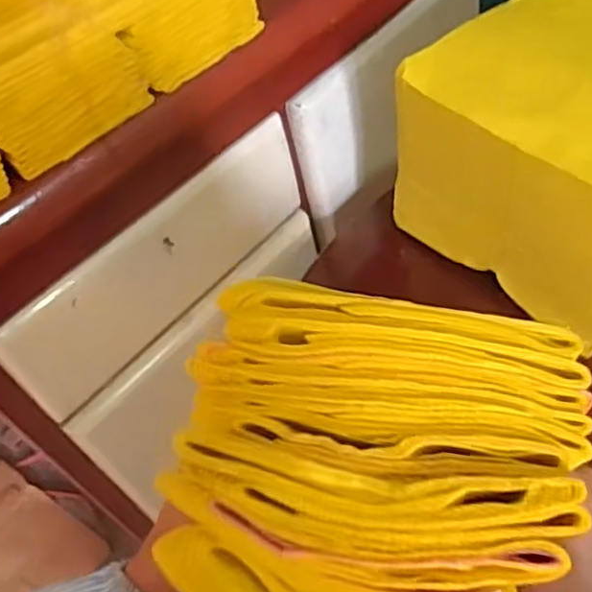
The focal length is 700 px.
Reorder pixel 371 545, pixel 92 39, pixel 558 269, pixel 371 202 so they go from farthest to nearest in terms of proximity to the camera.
1. pixel 371 202
2. pixel 558 269
3. pixel 92 39
4. pixel 371 545

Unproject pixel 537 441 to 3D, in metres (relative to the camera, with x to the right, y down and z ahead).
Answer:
(0.071, 0.042, 0.195)

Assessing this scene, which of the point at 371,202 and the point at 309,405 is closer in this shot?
the point at 309,405

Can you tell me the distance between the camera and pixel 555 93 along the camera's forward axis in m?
0.545

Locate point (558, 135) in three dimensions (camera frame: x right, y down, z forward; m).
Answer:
(0.205, -0.124, 0.524)

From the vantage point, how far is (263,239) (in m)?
0.770

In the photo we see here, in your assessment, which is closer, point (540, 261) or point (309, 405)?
point (309, 405)

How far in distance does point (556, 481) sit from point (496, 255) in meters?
0.476

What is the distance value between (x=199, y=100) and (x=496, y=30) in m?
0.266

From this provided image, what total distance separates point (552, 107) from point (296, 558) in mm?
456

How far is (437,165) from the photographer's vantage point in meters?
0.633

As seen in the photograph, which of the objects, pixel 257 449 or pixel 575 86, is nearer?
pixel 257 449

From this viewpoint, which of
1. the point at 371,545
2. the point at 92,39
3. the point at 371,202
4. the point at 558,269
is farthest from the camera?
the point at 371,202

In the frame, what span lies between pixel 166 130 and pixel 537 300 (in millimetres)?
352

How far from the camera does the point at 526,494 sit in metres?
0.187

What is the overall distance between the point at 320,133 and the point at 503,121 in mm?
249

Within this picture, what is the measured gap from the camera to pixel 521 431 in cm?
19.7

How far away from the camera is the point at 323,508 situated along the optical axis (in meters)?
0.195

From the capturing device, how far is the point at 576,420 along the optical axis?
198 mm

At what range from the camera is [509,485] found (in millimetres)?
188

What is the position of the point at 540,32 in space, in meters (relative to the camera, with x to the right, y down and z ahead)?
(0.214, -0.229, 0.592)

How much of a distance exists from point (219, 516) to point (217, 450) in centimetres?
1.9

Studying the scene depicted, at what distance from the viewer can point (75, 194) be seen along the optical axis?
0.570 meters
